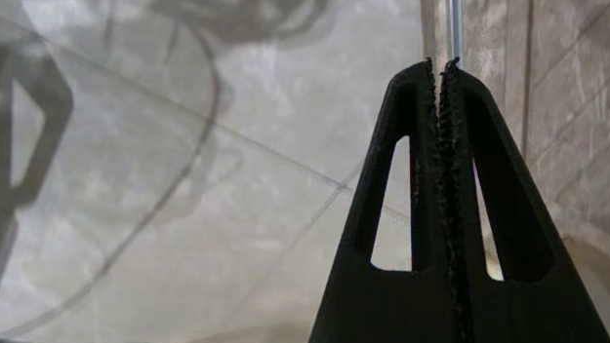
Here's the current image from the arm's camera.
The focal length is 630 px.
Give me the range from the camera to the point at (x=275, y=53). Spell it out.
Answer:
Sixty-three centimetres.
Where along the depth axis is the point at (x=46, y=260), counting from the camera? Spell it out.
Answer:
Seventy-two centimetres.
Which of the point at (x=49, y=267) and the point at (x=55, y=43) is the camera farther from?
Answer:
The point at (x=49, y=267).
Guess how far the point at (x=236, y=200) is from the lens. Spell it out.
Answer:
Seventy-two centimetres.
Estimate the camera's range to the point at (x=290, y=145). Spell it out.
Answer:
Sixty-nine centimetres.
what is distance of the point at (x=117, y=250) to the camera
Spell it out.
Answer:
Seventy-three centimetres.
